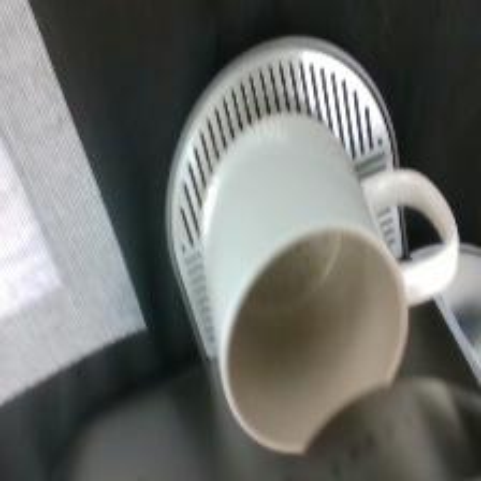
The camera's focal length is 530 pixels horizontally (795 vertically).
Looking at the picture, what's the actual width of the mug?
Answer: It measures about 11.9 cm.
